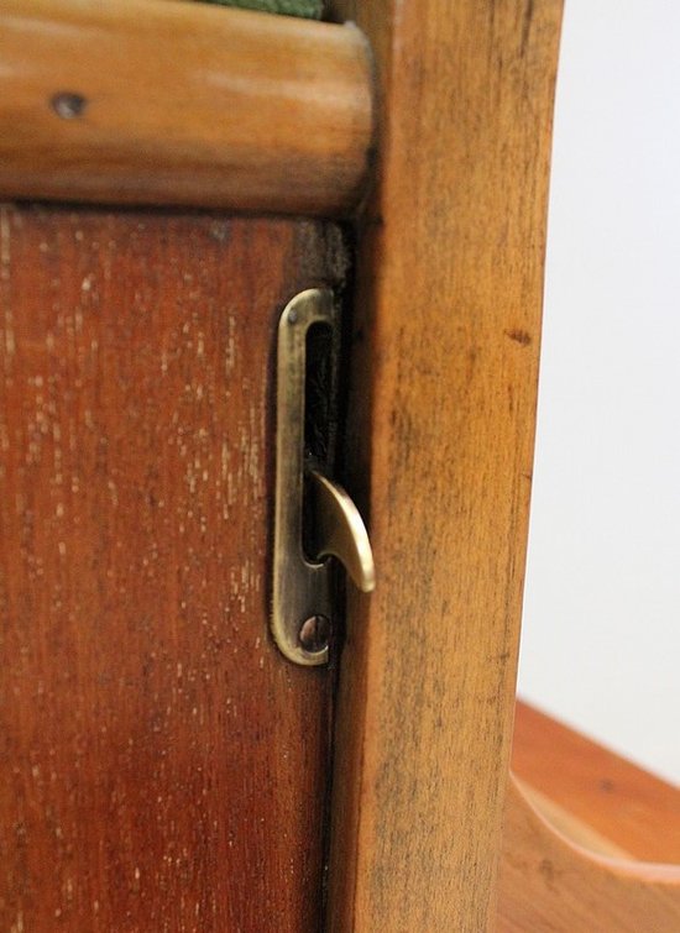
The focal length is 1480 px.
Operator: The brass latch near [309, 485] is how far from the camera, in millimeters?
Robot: About 300 mm
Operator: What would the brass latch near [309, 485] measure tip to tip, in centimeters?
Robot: About 7.5 cm
